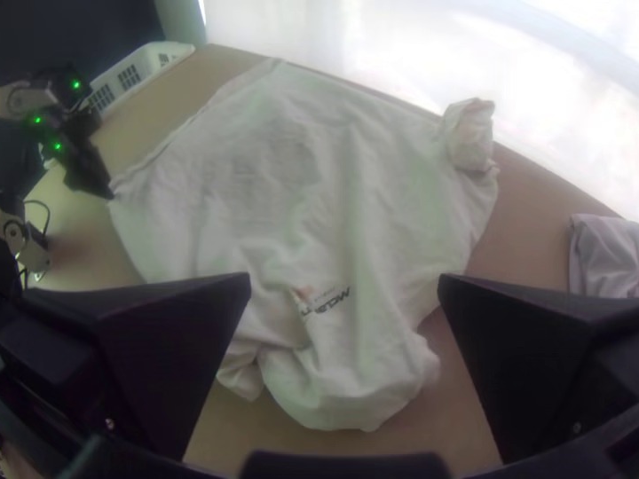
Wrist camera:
Estimate depth: the spot at pixel <296, 253>. (in centimetres) -> 34.5
Give me the range from the camera to the spot at pixel <447, 410>. (in centimetres) -> 26.1
The spot at pixel <217, 318>: more than 20 centimeters from the lens or not? (Y/N) -> N.
I want to know how far the spot at pixel <295, 33> is from the camera. (in centimetres) -> 78.7
Which sits in front relative to the camera, the spot at pixel <209, 127> or the spot at pixel <224, 178>? -> spot at pixel <224, 178>
What's the z-distance of the spot at pixel <298, 257> from the camera, in centimetres? -> 34.2
How far is it from the spot at pixel <217, 318> over to the spot at pixel <296, 253>, in centimetres? -> 25.7
The spot at pixel <295, 33> is how far from the spot at pixel <209, 127>, in centimetres? -> 52.7
